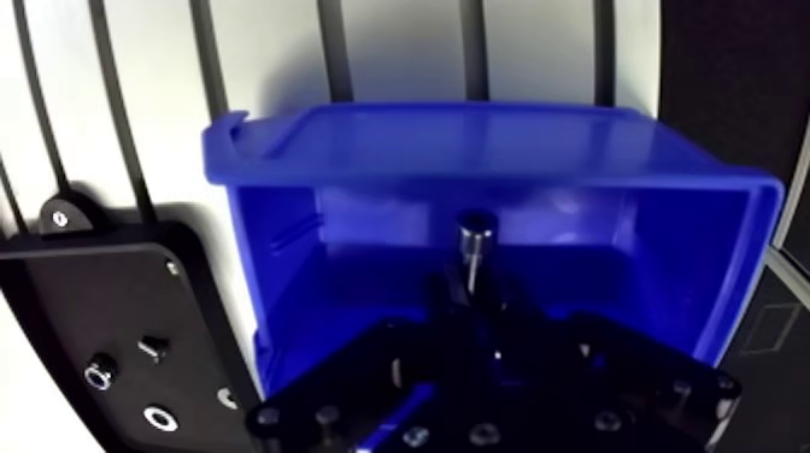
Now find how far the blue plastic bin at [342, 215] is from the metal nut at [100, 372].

Close to 188mm.

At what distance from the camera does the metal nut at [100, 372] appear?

I'd say 233mm.

